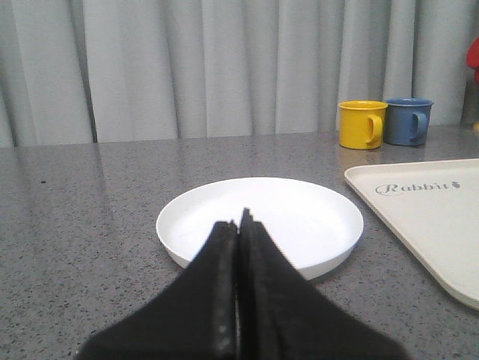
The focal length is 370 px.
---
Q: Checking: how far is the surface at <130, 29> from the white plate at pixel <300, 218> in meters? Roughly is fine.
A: 0.47
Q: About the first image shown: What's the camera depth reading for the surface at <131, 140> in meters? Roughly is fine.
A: 0.71
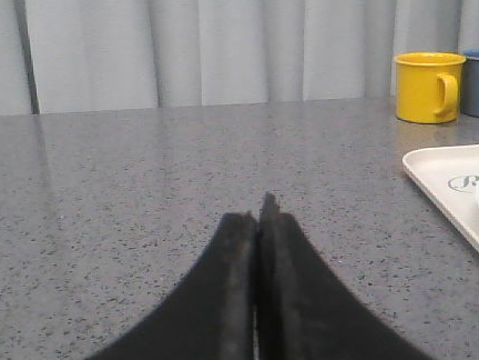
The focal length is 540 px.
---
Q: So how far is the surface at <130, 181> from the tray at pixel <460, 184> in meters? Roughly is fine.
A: 0.27
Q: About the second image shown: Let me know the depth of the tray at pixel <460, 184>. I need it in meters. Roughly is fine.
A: 0.42
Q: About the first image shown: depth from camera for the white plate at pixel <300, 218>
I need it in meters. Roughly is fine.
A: 0.37
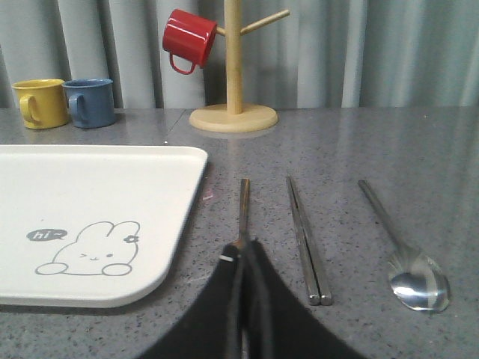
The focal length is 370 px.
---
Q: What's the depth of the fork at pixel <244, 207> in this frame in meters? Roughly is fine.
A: 0.34
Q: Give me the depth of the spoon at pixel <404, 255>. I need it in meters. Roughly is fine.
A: 0.27
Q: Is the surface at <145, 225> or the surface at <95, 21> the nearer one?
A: surface at <145, 225>
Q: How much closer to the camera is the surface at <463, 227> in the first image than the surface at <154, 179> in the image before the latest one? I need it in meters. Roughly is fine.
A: 0.14
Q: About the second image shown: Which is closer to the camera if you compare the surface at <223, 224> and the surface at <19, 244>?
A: surface at <223, 224>
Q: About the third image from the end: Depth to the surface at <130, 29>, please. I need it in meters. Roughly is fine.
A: 0.64
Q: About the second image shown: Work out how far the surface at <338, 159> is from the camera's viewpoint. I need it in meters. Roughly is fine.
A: 0.50
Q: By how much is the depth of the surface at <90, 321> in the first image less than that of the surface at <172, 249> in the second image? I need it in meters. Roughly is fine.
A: 0.11
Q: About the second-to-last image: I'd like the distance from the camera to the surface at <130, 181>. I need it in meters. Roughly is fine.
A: 0.48
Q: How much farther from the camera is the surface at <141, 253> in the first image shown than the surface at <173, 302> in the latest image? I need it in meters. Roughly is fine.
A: 0.09
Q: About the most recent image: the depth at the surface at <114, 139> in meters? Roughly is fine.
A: 0.54
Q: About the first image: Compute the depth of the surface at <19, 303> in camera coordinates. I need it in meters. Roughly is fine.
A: 0.26
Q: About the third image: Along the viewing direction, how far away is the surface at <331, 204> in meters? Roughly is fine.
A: 0.35
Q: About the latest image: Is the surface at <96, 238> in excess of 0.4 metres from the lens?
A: no
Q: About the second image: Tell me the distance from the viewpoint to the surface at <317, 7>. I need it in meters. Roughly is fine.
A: 0.67
